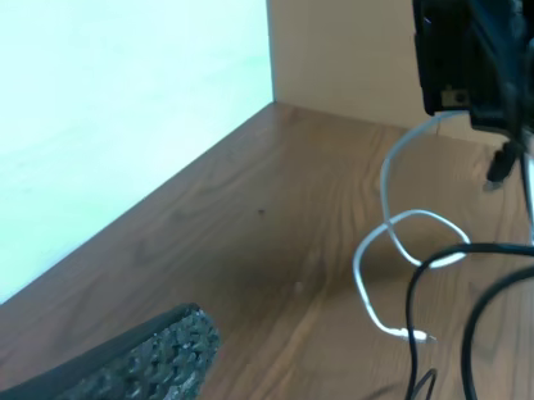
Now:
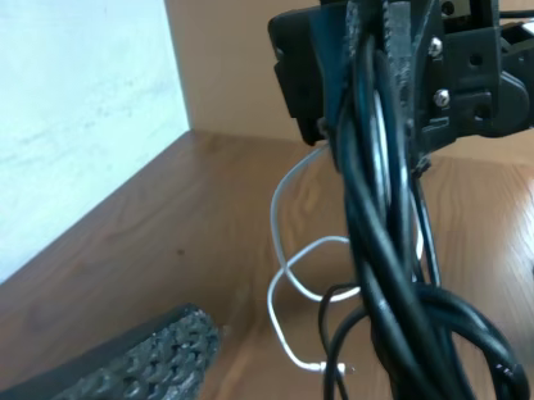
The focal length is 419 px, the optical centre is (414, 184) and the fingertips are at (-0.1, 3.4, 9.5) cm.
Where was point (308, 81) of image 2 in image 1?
[445, 54]
